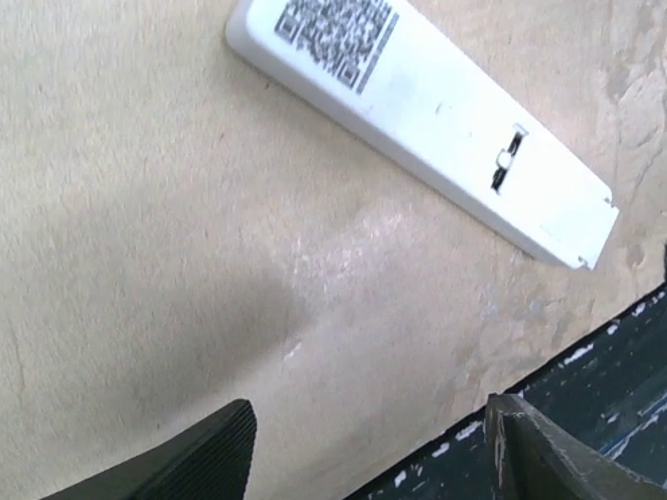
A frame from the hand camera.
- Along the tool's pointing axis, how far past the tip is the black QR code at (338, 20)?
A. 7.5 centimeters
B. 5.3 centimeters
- A
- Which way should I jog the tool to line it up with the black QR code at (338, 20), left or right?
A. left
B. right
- A
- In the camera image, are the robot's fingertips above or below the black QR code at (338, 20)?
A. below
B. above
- A
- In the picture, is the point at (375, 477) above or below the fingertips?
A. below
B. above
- A
